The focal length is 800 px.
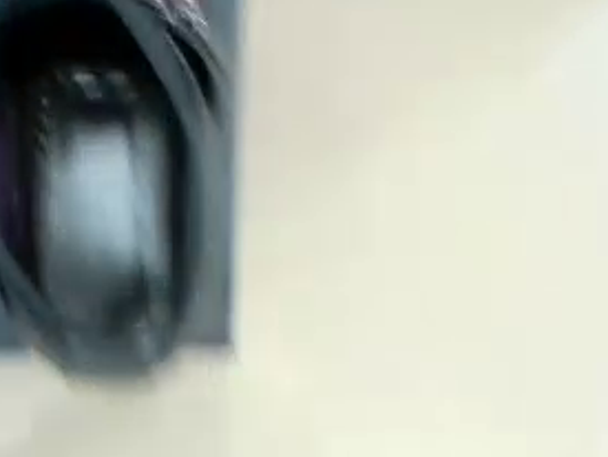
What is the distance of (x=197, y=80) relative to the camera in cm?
23.0

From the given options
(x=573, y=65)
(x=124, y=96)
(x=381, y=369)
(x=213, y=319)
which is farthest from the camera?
(x=573, y=65)

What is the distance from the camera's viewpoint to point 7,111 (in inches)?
8.90

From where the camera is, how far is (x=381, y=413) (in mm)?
388

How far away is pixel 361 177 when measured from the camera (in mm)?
409

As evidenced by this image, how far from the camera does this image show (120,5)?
0.697ft

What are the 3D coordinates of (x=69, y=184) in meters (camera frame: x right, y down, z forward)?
(-0.071, -0.014, 0.238)

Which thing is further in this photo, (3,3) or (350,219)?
(350,219)

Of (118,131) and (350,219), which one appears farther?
(350,219)

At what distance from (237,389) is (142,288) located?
0.467ft

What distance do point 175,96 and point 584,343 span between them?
0.959 feet

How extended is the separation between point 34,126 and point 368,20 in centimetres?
24.0

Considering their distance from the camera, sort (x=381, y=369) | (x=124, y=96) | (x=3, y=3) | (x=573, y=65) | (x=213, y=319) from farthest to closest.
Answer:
1. (x=573, y=65)
2. (x=381, y=369)
3. (x=213, y=319)
4. (x=124, y=96)
5. (x=3, y=3)

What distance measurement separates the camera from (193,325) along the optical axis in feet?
1.007

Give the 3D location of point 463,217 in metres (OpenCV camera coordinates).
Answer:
(0.084, -0.007, 0.420)

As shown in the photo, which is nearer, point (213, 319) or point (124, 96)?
point (124, 96)

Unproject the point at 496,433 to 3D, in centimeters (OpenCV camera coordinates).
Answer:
(10.2, 10.3, 40.3)

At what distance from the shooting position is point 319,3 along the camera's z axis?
0.423 m

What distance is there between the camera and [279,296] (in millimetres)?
386

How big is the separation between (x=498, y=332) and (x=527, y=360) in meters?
0.023

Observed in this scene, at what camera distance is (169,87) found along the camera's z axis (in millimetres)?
229

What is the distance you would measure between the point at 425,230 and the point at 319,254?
0.194ft

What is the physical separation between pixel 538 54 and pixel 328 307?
0.200m
